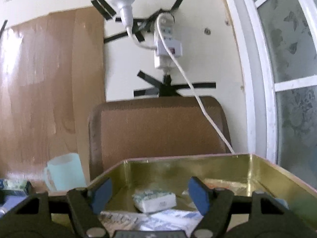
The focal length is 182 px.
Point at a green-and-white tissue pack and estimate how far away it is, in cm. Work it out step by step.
Position in the image: (154, 200)
Opposite edges: (134, 203), (176, 196)
Size in the image = sqrt((176 - 134)^2 + (203 - 196)^2) = 43 px
Actual size: about 6.9 cm
Depth = focal length * actual size / size in the image = 182 * 6.9 / 43 = 29.2 cm
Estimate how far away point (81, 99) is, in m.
0.443
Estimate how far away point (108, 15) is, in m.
0.433
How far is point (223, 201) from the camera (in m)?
0.079
